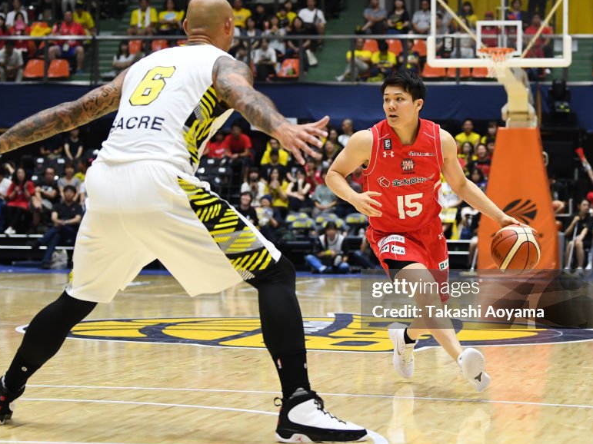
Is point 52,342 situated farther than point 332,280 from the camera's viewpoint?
No

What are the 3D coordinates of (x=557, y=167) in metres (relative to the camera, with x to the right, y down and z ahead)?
(4.72, -1.00, 19.03)

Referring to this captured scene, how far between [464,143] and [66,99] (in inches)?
303

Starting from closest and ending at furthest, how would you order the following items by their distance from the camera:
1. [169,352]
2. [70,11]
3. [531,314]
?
[169,352] → [531,314] → [70,11]

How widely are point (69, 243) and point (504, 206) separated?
355 inches

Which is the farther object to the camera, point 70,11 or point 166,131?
point 70,11

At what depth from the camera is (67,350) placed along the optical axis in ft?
26.2

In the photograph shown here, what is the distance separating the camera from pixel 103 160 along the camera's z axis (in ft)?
16.1

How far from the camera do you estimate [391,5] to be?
22.1 meters

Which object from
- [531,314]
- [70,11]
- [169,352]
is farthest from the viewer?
[70,11]

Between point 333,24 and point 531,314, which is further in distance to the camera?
point 333,24

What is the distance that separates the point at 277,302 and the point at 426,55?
15.2 meters

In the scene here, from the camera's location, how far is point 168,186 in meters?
4.71

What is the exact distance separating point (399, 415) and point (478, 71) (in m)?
14.2

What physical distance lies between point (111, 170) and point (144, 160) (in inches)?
7.0

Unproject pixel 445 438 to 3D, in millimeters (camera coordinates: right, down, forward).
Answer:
(704, 1022, 4968)

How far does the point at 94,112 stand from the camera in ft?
17.1

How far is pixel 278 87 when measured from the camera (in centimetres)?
1985

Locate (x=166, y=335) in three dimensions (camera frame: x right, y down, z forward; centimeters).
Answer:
(-113, 99, 910)

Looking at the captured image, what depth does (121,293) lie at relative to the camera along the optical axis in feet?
45.5

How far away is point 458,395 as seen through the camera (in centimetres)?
621

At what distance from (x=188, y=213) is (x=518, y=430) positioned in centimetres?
195

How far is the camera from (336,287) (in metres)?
14.9
